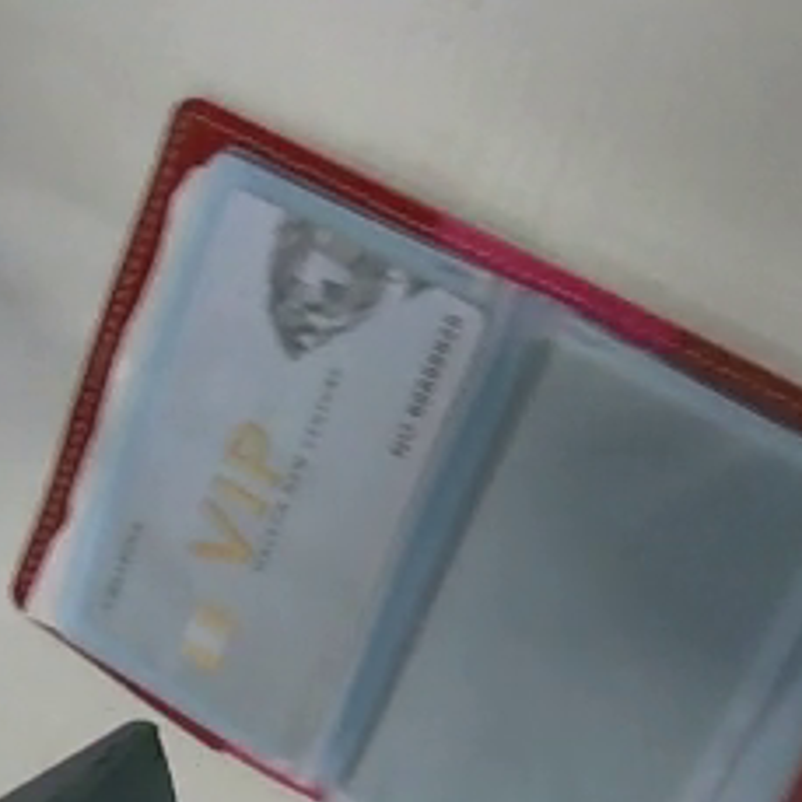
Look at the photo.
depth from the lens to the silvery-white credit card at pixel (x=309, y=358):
9.3 inches
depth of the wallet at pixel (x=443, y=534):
9.0 inches
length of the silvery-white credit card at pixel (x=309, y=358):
3.7 inches
